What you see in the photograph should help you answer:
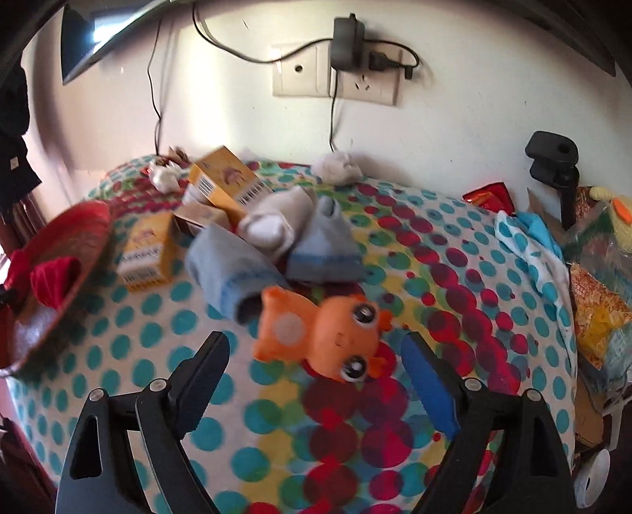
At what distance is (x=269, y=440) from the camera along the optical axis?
136 millimetres

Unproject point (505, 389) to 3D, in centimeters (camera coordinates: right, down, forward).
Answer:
(16.7, 10.8, 14.2)

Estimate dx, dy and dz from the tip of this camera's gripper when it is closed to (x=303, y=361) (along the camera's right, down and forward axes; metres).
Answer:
(-0.010, 0.037, 0.049)

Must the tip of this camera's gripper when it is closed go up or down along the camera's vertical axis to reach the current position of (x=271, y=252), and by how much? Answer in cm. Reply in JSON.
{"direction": "up", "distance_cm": 5.1}

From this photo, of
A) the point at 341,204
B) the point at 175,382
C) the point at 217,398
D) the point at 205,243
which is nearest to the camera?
the point at 175,382

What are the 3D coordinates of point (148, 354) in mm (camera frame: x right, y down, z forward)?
(-153, 81, 174)

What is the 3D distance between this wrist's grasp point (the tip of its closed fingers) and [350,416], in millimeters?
77

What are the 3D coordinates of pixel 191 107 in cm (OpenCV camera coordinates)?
(-23.4, -30.2, 34.5)

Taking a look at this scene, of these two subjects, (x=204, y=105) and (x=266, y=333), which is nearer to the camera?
(x=266, y=333)

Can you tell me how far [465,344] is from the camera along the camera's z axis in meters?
0.177

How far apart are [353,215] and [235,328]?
0.195 meters

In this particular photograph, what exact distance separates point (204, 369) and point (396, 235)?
250mm

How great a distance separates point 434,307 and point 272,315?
0.485 ft

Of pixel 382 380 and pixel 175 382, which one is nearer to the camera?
pixel 175 382

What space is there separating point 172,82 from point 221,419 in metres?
0.536

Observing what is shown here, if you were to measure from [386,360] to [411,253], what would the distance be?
0.419 ft

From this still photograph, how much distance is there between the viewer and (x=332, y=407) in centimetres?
15.3

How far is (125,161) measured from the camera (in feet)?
1.632

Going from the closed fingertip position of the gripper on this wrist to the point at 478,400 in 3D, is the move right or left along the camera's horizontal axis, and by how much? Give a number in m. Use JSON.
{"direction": "right", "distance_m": 0.053}

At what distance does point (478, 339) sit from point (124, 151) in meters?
0.841

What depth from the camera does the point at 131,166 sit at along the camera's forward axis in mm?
419

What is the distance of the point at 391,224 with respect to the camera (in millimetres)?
287

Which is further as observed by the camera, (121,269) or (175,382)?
(121,269)

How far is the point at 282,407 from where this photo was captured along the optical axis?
0.502 feet

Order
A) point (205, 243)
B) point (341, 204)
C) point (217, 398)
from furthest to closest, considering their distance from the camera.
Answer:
point (341, 204) > point (205, 243) > point (217, 398)

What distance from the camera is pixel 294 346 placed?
0.161 m

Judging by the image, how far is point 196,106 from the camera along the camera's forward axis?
1.123 ft
